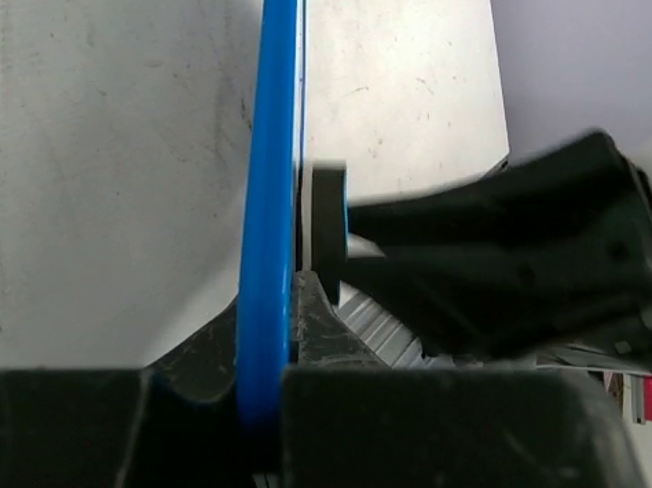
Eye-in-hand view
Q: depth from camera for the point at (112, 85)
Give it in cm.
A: ~26.4 cm.
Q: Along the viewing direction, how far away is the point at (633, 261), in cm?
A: ~19.7 cm.
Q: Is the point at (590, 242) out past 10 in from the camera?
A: No.
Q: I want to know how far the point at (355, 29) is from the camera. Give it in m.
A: ~0.437 m.
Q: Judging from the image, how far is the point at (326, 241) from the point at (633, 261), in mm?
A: ~113 mm.
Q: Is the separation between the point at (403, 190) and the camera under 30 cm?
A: No.
